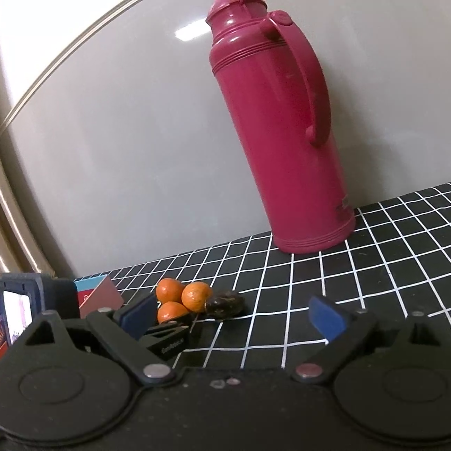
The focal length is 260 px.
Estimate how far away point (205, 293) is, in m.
0.302
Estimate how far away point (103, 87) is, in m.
0.427
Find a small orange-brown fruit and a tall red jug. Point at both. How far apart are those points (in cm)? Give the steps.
Small orange-brown fruit: at (196, 293), depth: about 29.9 cm
Tall red jug: at (267, 71), depth: about 25.5 cm
Gap in the image plane: about 27.4 cm
Depth gap = 29.9 - 25.5 = 4.4 cm
Straight-line distance = sqrt(gap in the image plane^2 + depth gap^2) = sqrt(27.4^2 + 4.4^2) = 27.8 cm
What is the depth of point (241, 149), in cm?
43.6
